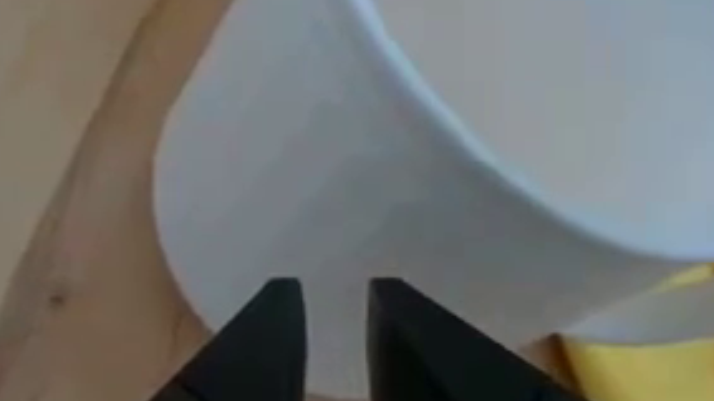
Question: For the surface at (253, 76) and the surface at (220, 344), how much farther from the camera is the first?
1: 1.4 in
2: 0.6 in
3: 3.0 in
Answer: 1

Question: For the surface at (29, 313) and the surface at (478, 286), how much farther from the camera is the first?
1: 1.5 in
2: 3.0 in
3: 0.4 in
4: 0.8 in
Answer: 1

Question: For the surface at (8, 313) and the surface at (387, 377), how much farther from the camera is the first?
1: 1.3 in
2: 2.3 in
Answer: 2

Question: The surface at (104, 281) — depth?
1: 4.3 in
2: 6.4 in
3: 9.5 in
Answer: 2

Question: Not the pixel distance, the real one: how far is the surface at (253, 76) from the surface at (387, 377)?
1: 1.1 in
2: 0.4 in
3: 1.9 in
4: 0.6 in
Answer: 3

